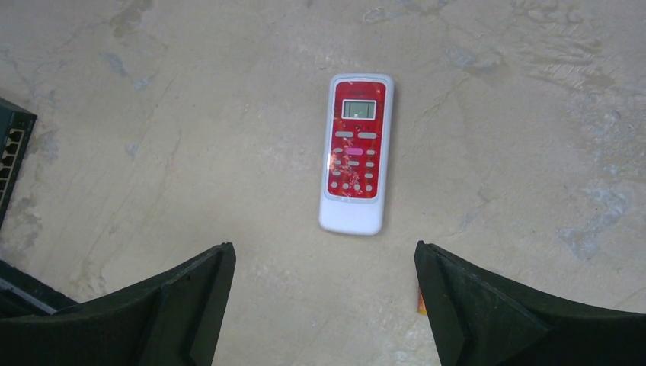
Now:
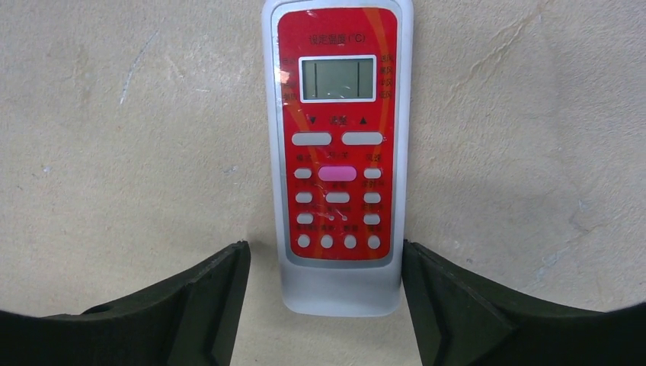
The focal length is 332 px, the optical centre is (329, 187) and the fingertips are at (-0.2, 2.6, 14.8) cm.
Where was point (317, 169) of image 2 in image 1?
[345, 149]
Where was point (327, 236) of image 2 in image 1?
[346, 184]
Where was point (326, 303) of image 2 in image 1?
[342, 223]
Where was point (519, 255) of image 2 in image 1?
[451, 213]
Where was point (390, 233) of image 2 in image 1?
[377, 184]
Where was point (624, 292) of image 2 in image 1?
[514, 242]
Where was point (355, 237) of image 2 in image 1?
[359, 185]
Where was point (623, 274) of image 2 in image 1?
[512, 230]
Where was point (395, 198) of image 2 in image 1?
[381, 166]
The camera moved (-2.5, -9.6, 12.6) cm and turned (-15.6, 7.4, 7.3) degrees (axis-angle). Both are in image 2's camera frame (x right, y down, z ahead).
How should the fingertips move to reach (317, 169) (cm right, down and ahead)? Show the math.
Match in image 1: (345, 149)
Lens distortion: small
Without the rotation = (345, 149) rotated by (15.6, -7.4, -7.3) degrees = (290, 53)
Disparity in y = 53 − 169 = -116 px
Pixels from centre = 53 − 187 = -134 px
Depth = (focal length × move down − pixels from centre × move ahead) / disparity = (332 × (-9.6) − (-134) × 12.6) / (-116) = (-3187.2 − (-1688.4)) / (-116) = -1498.8 / (-116) = 12.9 cm
Right of the camera = (x − centre x) × depth / focal length = (317 − 329) × 12.9 / 332 = -0.5 cm
Down from the camera = (y − centre y) × depth / focal length = (169 − 187) × 12.9 / 332 = -0.7 cm
Offset = (right, down, depth) − fingertips = (-0.5, -0.7, 12.9) − (-0.2, 2.6, 14.8) = (-0.3, -3.3, -1.9) cm
Between the fingers? no
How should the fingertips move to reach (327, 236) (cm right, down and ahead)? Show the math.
Match in image 1: (346, 184)
Lens distortion: small
Without the rotation = (346, 184) rotated by (15.6, -7.4, -7.3) degrees = (296, 92)
Disparity in y = 92 − 236 = -144 px
Pixels from centre = 92 − 187 = -95 px
Depth = (focal length × move down − pixels from centre × move ahead) / disparity = (332 × (-9.6) − (-95) × 12.6) / (-144) = (-3187.2 − (-1197)) / (-144) = -1990.2 / (-144) = 13.8 cm
Right of the camera = (x − centre x) × depth / focal length = (327 − 329) × 13.8 / 332 = -0.1 cm
Down from the camera = (y − centre y) × depth / focal length = (236 − 187) × 13.8 / 332 = 2.0 cm
Offset = (right, down, depth) − fingertips = (-0.1, 2.0, 13.8) − (-0.2, 2.6, 14.8) = (0.1, -0.6, -1.0) cm
Between the fingers? maybe
